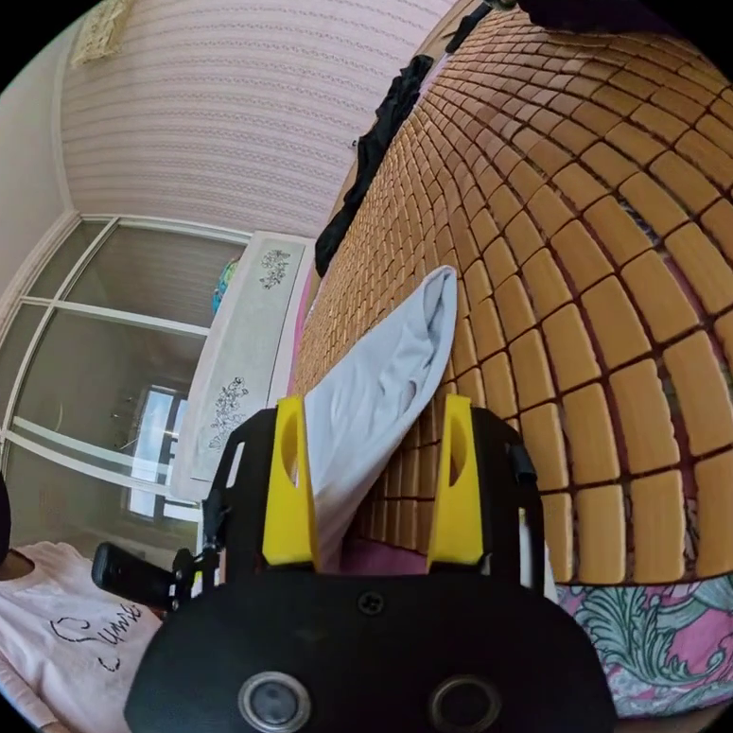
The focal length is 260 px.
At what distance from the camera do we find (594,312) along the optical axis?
0.084 metres

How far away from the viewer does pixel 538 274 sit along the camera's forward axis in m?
0.115

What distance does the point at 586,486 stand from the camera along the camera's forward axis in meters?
0.070

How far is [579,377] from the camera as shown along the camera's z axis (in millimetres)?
86

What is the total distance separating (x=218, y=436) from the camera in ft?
3.655

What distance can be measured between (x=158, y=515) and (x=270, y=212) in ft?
6.673

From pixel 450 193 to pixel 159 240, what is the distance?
7.779 ft

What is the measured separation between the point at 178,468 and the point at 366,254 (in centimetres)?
121.5

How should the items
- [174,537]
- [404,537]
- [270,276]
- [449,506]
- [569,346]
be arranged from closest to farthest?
1. [449,506]
2. [569,346]
3. [404,537]
4. [174,537]
5. [270,276]

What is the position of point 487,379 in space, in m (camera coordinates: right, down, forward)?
(0.067, 0.006, 0.139)

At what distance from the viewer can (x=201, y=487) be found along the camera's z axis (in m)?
0.991

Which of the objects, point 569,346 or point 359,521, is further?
point 359,521

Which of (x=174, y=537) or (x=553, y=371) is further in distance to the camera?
(x=174, y=537)

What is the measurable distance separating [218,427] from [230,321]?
0.611 m

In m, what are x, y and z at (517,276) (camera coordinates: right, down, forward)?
(0.083, -0.052, 0.130)

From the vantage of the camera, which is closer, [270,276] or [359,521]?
[359,521]

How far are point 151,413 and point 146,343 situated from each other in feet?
1.534

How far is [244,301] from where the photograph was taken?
1.473 meters

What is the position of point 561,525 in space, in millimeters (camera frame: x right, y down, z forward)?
(77, 60, 74)

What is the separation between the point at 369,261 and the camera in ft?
1.481

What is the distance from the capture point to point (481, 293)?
6.21 inches

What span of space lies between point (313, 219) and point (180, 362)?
129.3 centimetres

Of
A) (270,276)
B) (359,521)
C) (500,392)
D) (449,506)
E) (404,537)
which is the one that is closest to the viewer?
(449,506)
